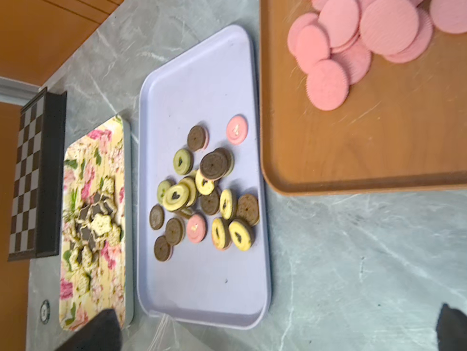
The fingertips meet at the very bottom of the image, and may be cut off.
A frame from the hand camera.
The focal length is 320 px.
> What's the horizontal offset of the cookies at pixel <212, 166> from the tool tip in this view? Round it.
Just about 8 centimetres to the left.
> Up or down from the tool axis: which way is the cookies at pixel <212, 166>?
You'd move down.
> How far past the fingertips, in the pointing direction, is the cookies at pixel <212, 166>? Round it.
Approx. 25 centimetres.
